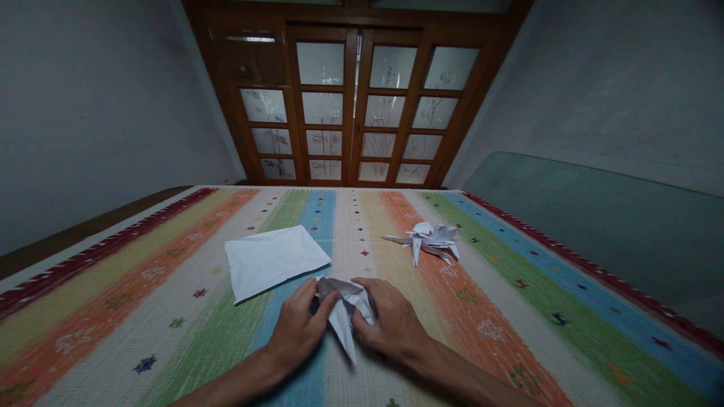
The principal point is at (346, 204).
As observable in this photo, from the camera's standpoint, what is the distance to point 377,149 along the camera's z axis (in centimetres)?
214.8

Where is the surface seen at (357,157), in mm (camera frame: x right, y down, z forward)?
(133, -782, 2188)

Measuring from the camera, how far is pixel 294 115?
181.7 centimetres

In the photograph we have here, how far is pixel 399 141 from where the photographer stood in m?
2.037

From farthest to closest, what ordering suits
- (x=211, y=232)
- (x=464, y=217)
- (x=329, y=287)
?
(x=464, y=217) > (x=211, y=232) > (x=329, y=287)

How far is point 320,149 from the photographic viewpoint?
2.127 metres

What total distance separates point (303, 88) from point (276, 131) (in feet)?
2.076

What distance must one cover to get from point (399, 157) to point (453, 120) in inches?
29.08

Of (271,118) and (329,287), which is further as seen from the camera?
(271,118)

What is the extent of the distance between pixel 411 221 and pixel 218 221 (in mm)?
662

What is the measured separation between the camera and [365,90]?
1680 mm

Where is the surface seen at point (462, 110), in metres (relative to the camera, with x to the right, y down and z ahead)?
(1.225, -1.327, 1.860)

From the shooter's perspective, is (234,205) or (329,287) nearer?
(329,287)

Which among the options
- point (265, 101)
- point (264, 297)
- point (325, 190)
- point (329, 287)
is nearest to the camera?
point (329, 287)

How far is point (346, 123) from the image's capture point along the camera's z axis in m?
1.904

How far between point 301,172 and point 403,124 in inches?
55.99

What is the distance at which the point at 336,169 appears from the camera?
2.306m

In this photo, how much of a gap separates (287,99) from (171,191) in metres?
1.606

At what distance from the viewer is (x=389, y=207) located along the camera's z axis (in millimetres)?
714

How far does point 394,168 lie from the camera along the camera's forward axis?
2.306 metres

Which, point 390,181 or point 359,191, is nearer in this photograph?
point 359,191

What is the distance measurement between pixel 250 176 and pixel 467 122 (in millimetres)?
2718

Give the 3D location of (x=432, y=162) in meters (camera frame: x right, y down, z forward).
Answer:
(1.117, -0.716, 2.280)
